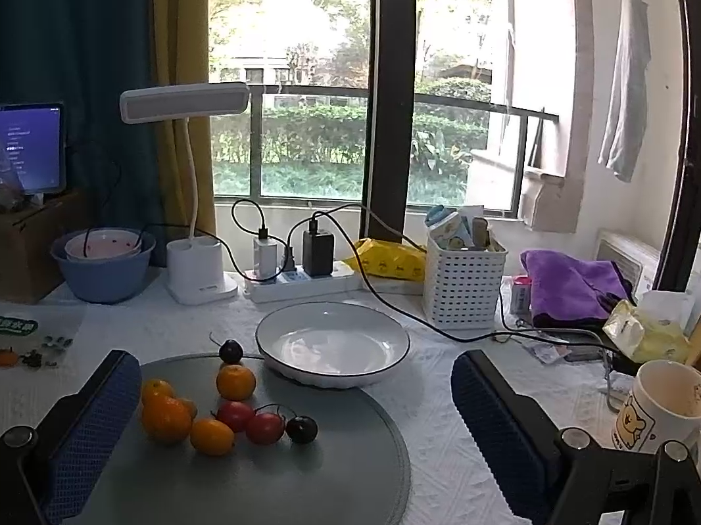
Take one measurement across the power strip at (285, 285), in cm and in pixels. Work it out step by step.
Actual size ≈ 18.0 cm
Edge pixels: (245, 293), (357, 273)
Apparent size = √((357 - 245)² + (293 - 273)²) = 114 px
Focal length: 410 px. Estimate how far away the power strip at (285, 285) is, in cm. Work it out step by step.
Distance from the camera = focal length × actual size / apparent size = 410 × 18.0 / 114 = 64.7 cm
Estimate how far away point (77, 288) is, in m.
0.523
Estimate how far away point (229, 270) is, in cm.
73.4
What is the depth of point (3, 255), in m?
0.484
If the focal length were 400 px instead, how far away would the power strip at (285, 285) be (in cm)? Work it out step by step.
Distance from the camera = focal length × actual size / apparent size = 400 × 18.0 / 114 = 63.2 cm
